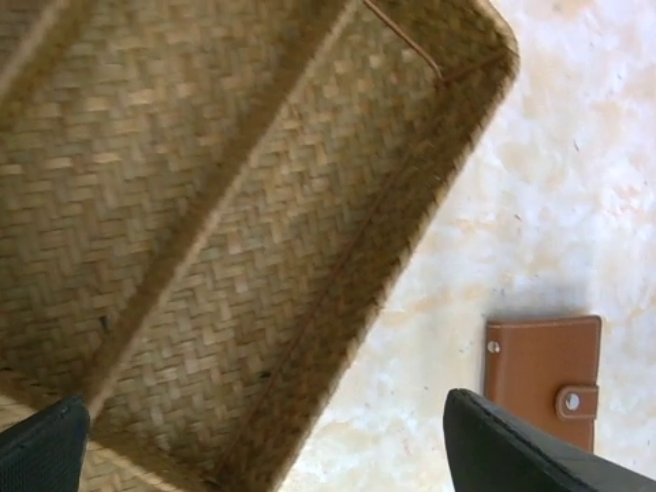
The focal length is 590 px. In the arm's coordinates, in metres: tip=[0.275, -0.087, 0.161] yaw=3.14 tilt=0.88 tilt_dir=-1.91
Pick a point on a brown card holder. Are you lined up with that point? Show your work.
Brown card holder: at (539, 351)
Where the gripper would land if lowered vertically: (157, 352)
Offset right in the image ≈ 0.225 m
Offset up in the image ≈ -0.006 m
Image right, in the arm's axes = (cos(yaw), sin(yaw)) = (cos(3.14), sin(3.14)) = (-1.000, 0.002)
Image up, in the arm's axes = (-sin(yaw), cos(yaw)) = (-0.002, -1.000)
Move = offset right · image right + offset up · image up = 0.225 · (-1.000, 0.002) + (-0.006) · (-0.002, -1.000) = (-0.225, 0.006) m
Target = tip + move = (0.275, -0.087) + (-0.225, 0.006) = (0.050, -0.081) m
Length of the move = √((-0.225)² + 0.006²) = 0.225 m
Lined up (within 0.02 m)? 0.225 ≥ 0.02, so no
